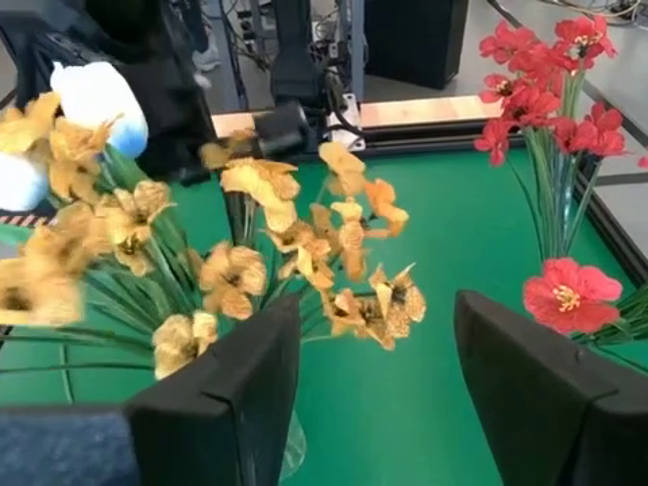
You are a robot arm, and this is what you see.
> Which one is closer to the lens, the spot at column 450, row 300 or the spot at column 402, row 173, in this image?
the spot at column 450, row 300
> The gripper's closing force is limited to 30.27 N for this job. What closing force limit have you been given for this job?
The closing force limit is 30.27 N.
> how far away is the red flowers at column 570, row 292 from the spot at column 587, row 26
approx 21.0cm
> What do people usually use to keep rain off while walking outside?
An umbrella
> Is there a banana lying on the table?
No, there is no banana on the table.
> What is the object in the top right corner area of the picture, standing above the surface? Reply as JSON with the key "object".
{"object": "bunch of red flowers"}
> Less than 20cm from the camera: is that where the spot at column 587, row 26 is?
no
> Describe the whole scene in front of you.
Two dark gripper fingers reach in from the bottom over a green surface with artificial-looking blooms on both sides, yellow-orange on the left and red on the right. Behind the far edge of the surface are dark equipment, cables and a grey floor.
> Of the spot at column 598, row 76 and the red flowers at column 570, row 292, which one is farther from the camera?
The spot at column 598, row 76 is the farther one.
